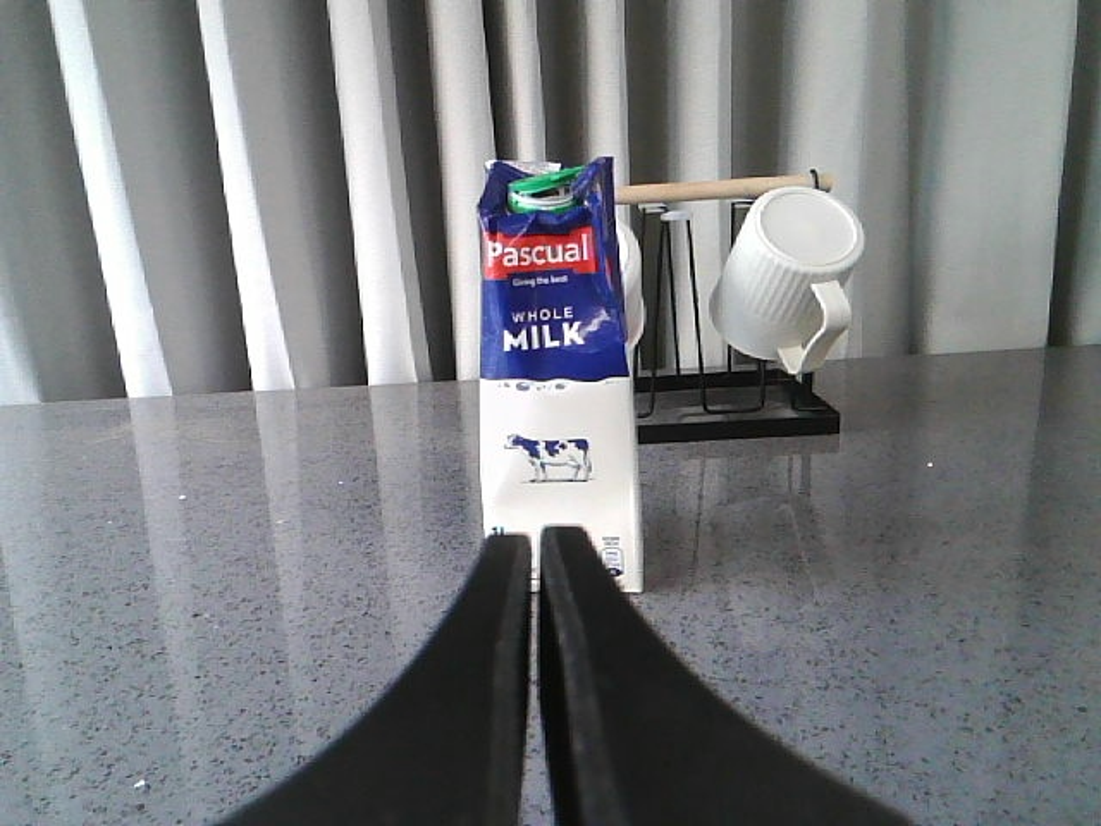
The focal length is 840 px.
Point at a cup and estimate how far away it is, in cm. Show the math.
Position in the image: (781, 308)
Edges: (759, 356), (830, 195)
Size in the image = √((830 − 759)² + (356 − 195)²) = 176 px
Real size ≈ 11.8 cm
Distance from the camera = focal length × real size ÷ size in the image = 840 × 11.8 ÷ 176 = 56.3 cm
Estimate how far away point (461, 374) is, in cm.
80.9
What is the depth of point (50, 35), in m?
0.728
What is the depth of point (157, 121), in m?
0.739
